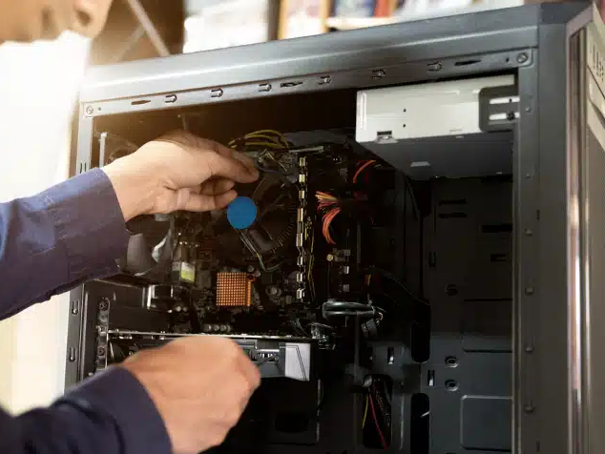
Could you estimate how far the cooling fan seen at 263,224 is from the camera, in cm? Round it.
118
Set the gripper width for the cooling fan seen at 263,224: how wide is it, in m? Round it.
0.10
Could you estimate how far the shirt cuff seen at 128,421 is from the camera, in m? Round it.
0.79
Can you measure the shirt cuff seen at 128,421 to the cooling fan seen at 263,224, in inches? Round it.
17
